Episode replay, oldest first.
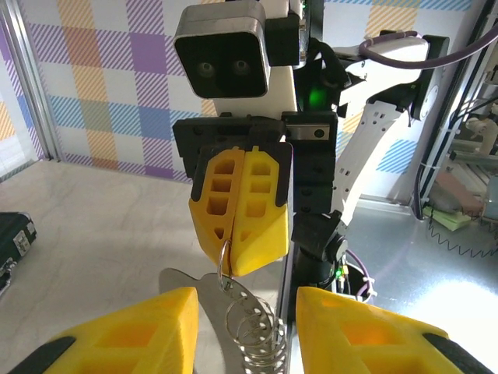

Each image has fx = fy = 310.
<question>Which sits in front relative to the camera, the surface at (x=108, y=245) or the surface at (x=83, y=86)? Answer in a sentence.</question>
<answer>Of the surface at (x=108, y=245) and the surface at (x=83, y=86), the shallower in depth is the surface at (x=108, y=245).</answer>
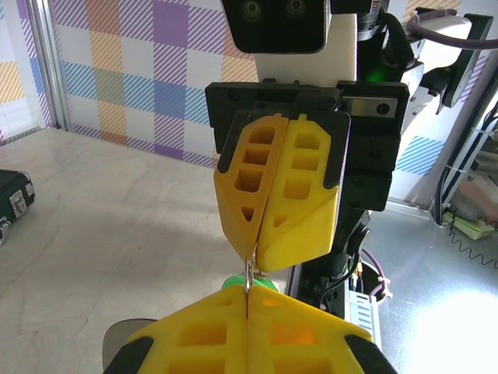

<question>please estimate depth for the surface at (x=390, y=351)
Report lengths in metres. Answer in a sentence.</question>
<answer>The distance from the camera to the surface at (x=390, y=351) comes out to 0.404 metres.</answer>
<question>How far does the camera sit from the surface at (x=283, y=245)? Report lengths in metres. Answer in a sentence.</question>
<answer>The estimated depth of the surface at (x=283, y=245) from the camera is 0.107 metres.</answer>
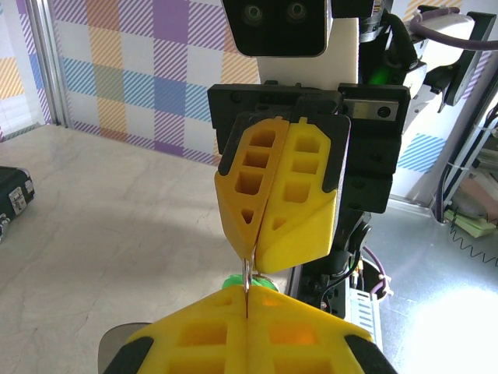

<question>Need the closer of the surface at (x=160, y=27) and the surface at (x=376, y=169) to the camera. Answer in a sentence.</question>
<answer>Of the surface at (x=376, y=169) and the surface at (x=160, y=27), the one nearer the lens is the surface at (x=376, y=169).</answer>
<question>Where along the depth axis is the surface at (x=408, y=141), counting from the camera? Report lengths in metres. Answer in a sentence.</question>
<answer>The estimated depth of the surface at (x=408, y=141) from the camera is 0.443 metres.</answer>
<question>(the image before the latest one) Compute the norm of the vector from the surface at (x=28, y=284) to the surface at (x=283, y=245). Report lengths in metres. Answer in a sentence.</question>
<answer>As the crow flies, the surface at (x=28, y=284) to the surface at (x=283, y=245) is 0.452 metres.</answer>
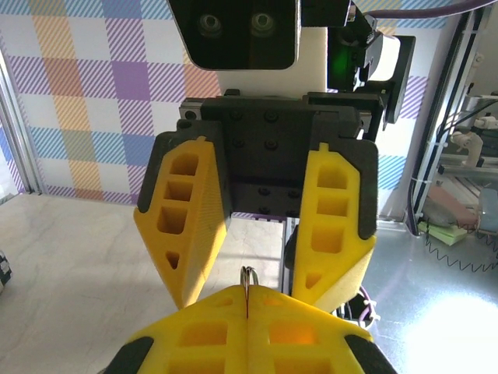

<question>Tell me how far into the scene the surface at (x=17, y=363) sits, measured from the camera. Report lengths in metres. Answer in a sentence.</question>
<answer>The z-distance from the camera to the surface at (x=17, y=363) is 0.410 metres.</answer>
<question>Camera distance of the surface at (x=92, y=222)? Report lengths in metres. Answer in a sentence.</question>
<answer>From the viewpoint of this photo, the surface at (x=92, y=222) is 0.712 metres away.</answer>
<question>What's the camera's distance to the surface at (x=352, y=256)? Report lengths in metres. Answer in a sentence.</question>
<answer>The camera sees the surface at (x=352, y=256) at a depth of 0.098 metres.</answer>
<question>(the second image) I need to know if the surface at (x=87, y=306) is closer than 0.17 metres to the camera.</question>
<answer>No</answer>
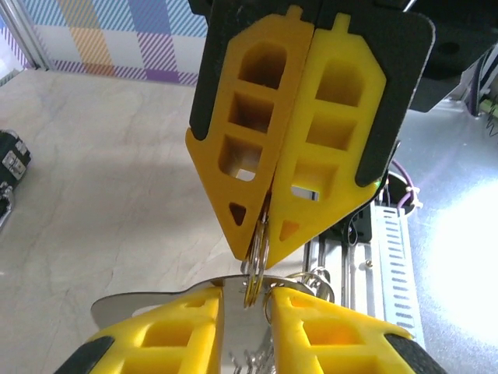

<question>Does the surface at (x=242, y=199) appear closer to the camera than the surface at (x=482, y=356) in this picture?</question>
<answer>Yes</answer>
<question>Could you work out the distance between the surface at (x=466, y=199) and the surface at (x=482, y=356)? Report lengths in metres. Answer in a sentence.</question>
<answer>Taking depth into account, the surface at (x=466, y=199) and the surface at (x=482, y=356) are 0.227 metres apart.</answer>
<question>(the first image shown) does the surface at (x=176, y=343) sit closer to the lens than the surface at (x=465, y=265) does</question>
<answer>Yes</answer>
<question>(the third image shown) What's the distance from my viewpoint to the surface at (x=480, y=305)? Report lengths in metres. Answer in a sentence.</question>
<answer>From the lens, the surface at (x=480, y=305) is about 0.486 metres away.</answer>
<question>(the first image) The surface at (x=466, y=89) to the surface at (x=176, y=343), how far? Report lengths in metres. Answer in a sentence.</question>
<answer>The Euclidean distance from the surface at (x=466, y=89) to the surface at (x=176, y=343) measures 0.744 metres.</answer>
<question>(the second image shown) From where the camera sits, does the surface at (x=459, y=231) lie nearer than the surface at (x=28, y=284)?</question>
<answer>No</answer>
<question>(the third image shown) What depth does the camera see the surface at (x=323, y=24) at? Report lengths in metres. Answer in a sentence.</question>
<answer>The range from the camera to the surface at (x=323, y=24) is 0.120 metres.</answer>
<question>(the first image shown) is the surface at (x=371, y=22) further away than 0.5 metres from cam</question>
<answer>Yes</answer>
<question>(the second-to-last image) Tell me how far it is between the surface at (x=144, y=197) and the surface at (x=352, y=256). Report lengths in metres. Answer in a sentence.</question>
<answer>The straight-line distance between the surface at (x=144, y=197) and the surface at (x=352, y=256) is 0.078 metres.</answer>
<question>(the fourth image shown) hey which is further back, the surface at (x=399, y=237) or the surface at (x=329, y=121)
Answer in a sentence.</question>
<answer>Comparing how far the surface at (x=399, y=237) and the surface at (x=329, y=121) are from the camera, the farther is the surface at (x=399, y=237).</answer>
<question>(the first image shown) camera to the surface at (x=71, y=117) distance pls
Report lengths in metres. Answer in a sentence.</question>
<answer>The surface at (x=71, y=117) has a depth from the camera of 0.867 metres.</answer>
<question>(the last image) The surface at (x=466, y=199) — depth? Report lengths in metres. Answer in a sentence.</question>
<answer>The distance from the camera to the surface at (x=466, y=199) comes out to 0.459 metres.</answer>
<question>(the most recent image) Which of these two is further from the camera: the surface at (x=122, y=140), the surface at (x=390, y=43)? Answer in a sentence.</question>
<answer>Between the surface at (x=122, y=140) and the surface at (x=390, y=43), the greater distance from the camera belongs to the surface at (x=122, y=140).</answer>
